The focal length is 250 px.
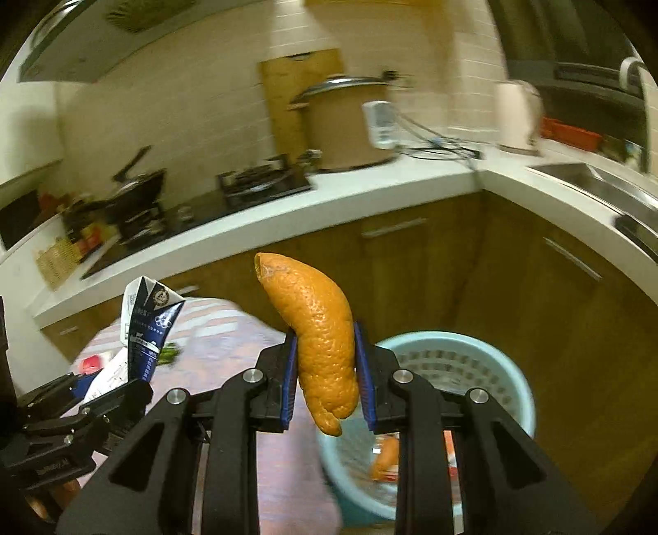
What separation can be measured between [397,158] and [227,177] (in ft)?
1.618

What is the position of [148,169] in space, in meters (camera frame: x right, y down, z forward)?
(-0.749, -0.408, 0.797)

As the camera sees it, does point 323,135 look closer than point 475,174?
No

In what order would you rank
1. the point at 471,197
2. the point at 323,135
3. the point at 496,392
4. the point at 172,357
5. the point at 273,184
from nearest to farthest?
the point at 496,392, the point at 172,357, the point at 471,197, the point at 323,135, the point at 273,184

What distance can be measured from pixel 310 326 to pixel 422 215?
1.545 feet

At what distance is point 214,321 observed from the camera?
0.386 meters

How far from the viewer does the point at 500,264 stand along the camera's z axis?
0.512 m

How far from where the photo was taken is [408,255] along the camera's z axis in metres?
0.551

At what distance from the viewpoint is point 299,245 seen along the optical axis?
48.7 centimetres

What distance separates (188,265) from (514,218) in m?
0.678

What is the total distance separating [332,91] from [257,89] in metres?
0.472

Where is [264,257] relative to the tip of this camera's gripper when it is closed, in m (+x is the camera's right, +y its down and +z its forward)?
(-0.035, -0.042, 0.002)

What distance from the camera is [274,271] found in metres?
0.121

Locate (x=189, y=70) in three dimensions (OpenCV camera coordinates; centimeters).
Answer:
(-53.8, -76.5, 64.3)

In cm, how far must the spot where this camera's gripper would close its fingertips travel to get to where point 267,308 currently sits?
44.6

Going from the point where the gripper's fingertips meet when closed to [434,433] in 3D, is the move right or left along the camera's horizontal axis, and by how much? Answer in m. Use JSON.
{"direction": "right", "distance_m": 0.027}

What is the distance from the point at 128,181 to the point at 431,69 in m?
1.243

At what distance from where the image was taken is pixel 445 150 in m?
0.649

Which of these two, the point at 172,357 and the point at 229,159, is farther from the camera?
the point at 229,159

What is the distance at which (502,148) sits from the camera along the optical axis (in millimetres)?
611

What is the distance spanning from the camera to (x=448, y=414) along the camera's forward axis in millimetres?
65

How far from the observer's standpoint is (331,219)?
46.0 cm

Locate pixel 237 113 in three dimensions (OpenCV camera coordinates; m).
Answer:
(-0.348, -0.588, 0.789)

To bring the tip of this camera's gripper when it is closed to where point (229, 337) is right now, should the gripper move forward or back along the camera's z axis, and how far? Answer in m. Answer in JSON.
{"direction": "forward", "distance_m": 0.227}

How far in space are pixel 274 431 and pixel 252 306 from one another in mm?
501

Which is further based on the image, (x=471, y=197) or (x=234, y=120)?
(x=234, y=120)

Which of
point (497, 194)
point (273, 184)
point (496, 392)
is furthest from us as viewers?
point (273, 184)
